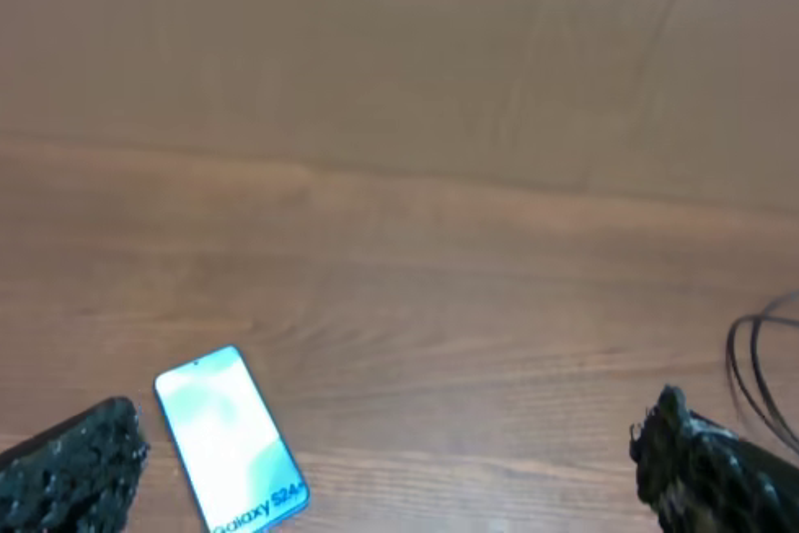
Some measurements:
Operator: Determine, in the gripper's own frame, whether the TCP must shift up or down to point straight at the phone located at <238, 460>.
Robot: Down.
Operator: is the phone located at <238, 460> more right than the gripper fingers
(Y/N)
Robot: N.
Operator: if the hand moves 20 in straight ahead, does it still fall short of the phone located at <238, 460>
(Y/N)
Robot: N.
